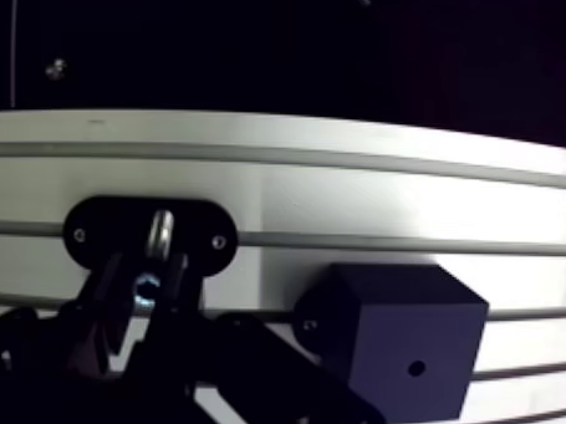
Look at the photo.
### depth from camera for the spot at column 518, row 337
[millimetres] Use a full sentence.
The estimated depth of the spot at column 518, row 337 from the camera is 323 mm.

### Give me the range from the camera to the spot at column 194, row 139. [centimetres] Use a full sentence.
The spot at column 194, row 139 has a depth from the camera of 26.9 cm.

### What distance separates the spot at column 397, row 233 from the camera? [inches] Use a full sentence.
The spot at column 397, row 233 sits 11.6 in from the camera.

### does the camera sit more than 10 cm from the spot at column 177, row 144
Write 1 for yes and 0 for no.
1

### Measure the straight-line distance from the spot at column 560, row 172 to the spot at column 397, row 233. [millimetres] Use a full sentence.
In the real scene, the spot at column 560, row 172 and the spot at column 397, row 233 are separated by 135 mm, point to point.

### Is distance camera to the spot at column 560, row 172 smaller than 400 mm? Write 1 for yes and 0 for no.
1

